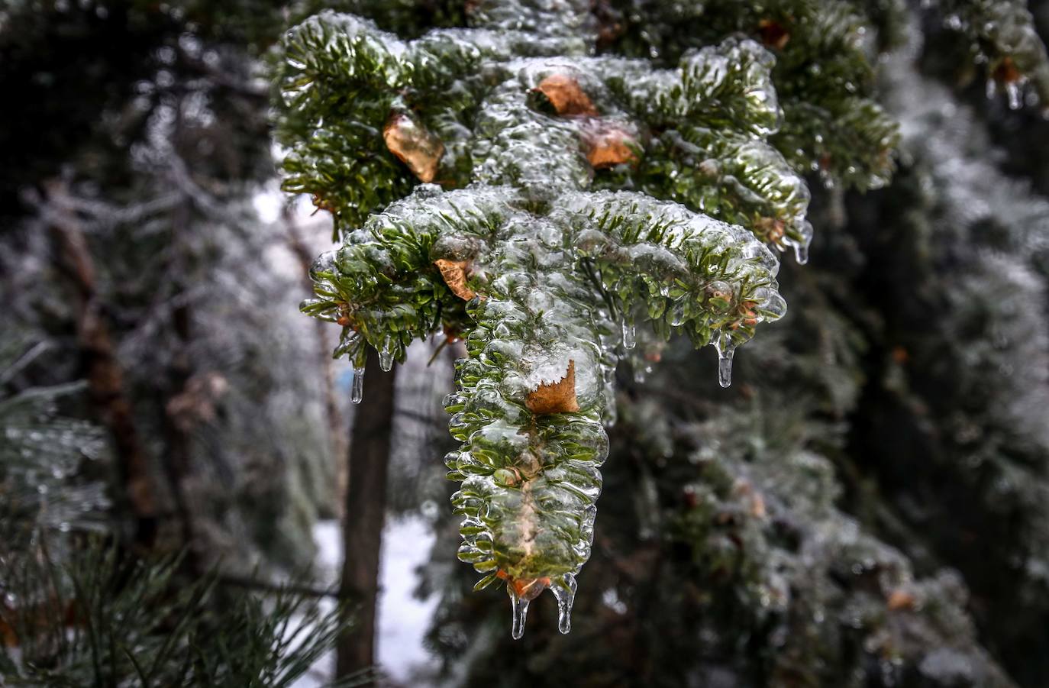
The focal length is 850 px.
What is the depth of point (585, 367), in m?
0.847
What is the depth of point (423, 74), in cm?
104.1
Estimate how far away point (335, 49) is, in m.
1.028
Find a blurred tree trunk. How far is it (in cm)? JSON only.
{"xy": [103, 366], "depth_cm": 292.9}
